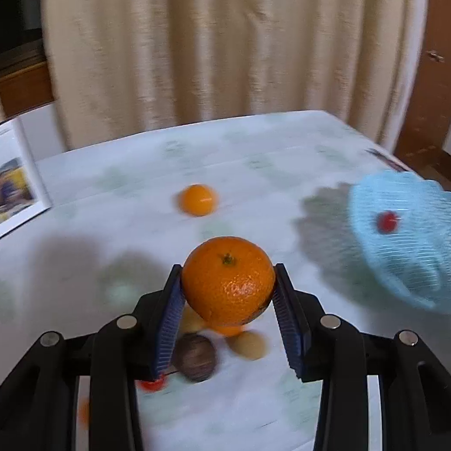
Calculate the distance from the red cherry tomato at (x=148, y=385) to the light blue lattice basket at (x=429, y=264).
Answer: 0.327 m
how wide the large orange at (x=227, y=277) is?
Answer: 0.037 m
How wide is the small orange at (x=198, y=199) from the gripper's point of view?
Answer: 0.046 m
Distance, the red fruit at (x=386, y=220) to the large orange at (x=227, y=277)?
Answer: 0.266 m
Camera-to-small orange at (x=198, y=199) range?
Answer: 0.306 m
